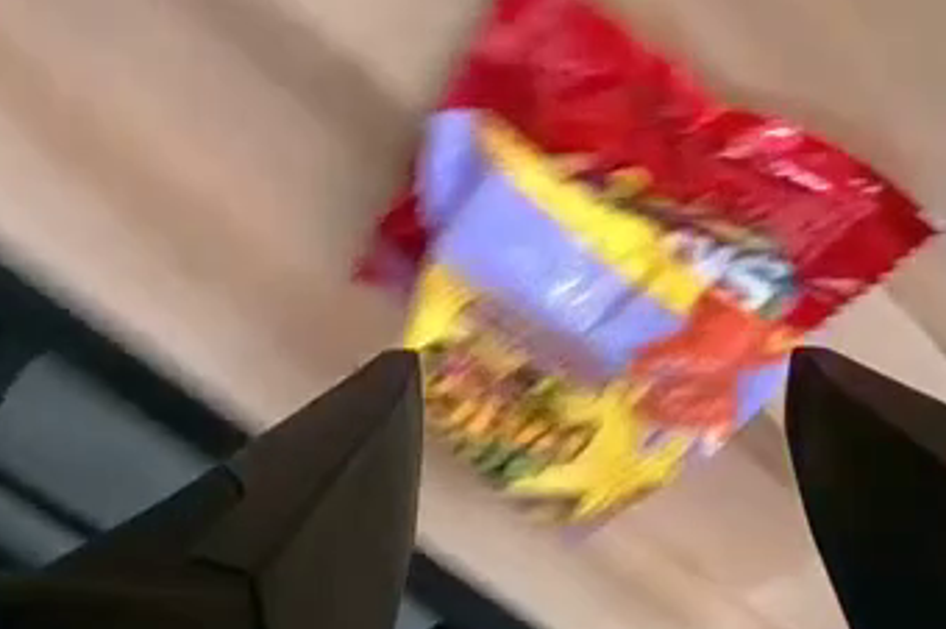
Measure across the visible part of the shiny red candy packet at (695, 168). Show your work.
Actual size ≈ 7.9 cm
Edge pixels: (477, 35), (878, 280)
Size in pixels = sqrt((878 - 477)^2 + (280 - 35)^2) = 470 px
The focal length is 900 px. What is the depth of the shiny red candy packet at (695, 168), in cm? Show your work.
Distance = focal length * actual size / size in pixels = 900 * 7.9 / 470 = 15.1 cm
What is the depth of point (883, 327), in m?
0.17
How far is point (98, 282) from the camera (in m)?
0.20
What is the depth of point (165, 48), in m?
0.16
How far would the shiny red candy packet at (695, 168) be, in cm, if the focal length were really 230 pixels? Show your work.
Distance = focal length * actual size / size in pixels = 230 * 7.9 / 470 = 3.9 cm
